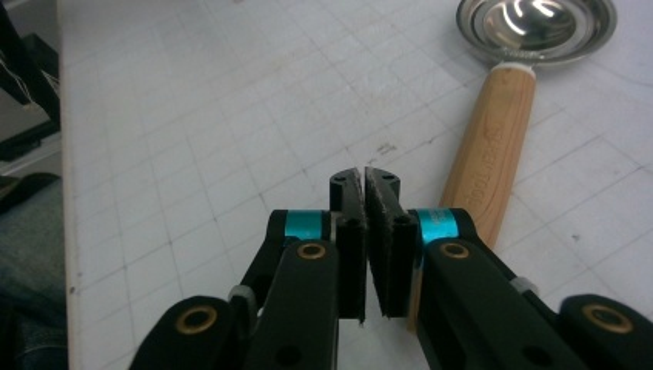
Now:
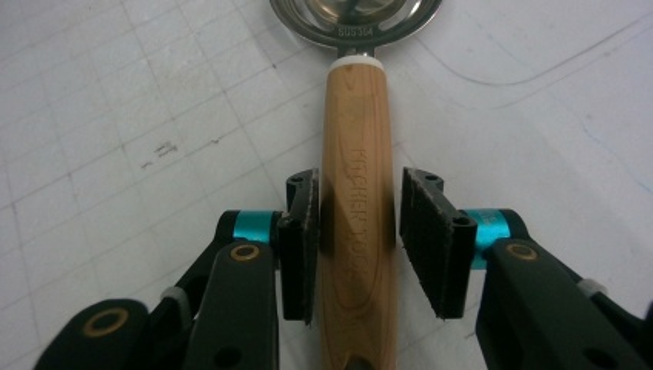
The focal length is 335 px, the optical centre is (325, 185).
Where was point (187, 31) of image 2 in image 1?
[380, 65]
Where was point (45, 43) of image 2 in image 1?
[261, 80]
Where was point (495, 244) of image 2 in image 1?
on the gripper
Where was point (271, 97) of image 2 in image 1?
[470, 108]
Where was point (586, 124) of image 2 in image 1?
out of view
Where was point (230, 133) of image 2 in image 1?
[440, 135]
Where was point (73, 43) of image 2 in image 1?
[284, 78]
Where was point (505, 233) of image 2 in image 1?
on the gripper
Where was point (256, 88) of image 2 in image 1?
[454, 102]
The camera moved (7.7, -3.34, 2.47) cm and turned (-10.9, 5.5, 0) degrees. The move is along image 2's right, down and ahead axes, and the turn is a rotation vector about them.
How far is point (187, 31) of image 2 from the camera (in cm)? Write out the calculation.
Match in image 1: (380, 65)
Lens distortion: small
Corrected for the turn = (380, 65) rotated by (10.9, -5.5, 0) degrees = (351, -11)
Disparity in x = 351 - 187 = 164 px
Pixels from centre = 351 - 325 = 26 px
Depth = (focal length · move right - pixels from centre · move ahead) / disparity = (335 · 7.7 - 26 · 2.47) / 164 = (2579.5 - 64.22) / 164 = 2515.28 / 164 = 15.3 cm
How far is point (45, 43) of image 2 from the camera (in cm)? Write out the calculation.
Match in image 1: (261, 80)
Lens distortion: small
Corrected for the turn = (261, 80) rotated by (10.9, -5.5, 0) degrees = (220, 1)
Disparity in x = 220 - 45 = 175 px
Pixels from centre = 220 - 325 = -105 px
Depth = (focal length · move right - pixels from centre · move ahead) / disparity = (335 · 7.7 - (-105) · 2.47) / 175 = (2579.5 - (-259.35)) / 175 = 2838.85 / 175 = 16.2 cm
